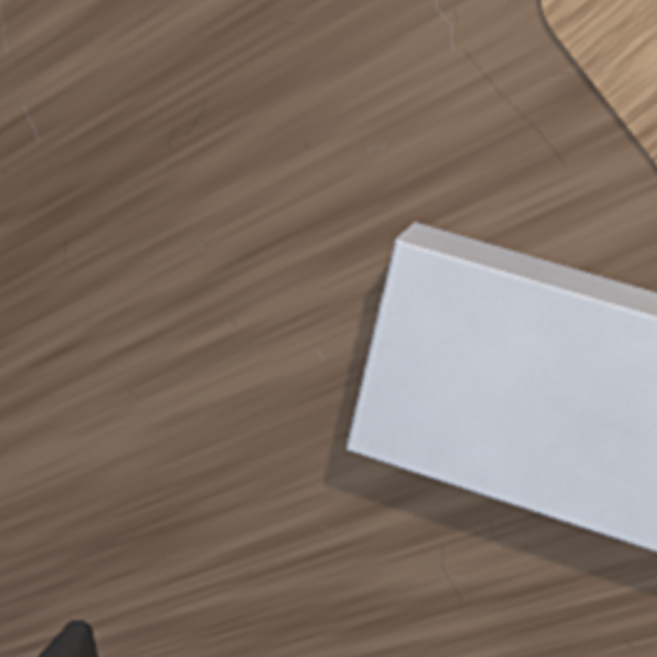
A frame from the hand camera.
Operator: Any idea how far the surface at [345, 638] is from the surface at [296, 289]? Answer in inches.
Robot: 5.0 inches.
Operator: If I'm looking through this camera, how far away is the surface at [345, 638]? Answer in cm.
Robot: 33.5 centimetres.
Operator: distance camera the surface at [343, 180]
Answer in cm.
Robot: 28.4 centimetres.
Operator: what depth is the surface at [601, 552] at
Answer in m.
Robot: 0.295 metres.
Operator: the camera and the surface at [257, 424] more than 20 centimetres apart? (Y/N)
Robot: Y.
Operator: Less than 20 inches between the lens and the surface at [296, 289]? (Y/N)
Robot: Y.
